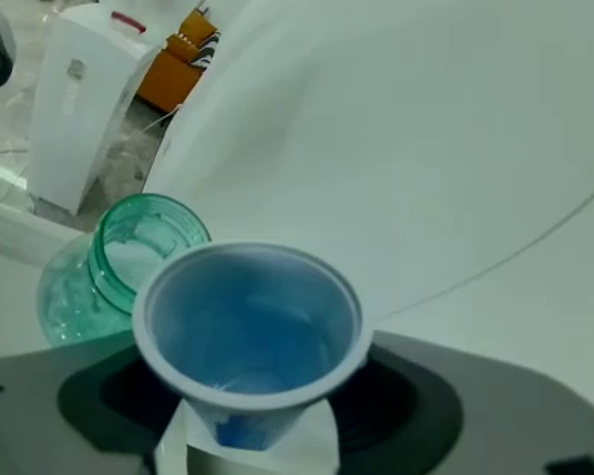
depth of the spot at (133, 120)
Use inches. About 51.2 in.
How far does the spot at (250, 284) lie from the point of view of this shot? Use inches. About 3.9 in.
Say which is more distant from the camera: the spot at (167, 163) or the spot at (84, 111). The spot at (167, 163).
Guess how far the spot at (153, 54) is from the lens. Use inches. About 20.0 in.
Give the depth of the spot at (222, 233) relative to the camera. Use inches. About 12.0 in.
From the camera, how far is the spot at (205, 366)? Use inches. About 3.9 in.
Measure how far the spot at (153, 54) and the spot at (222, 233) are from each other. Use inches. About 27.4 in.
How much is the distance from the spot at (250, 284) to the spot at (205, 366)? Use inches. About 1.9 in.
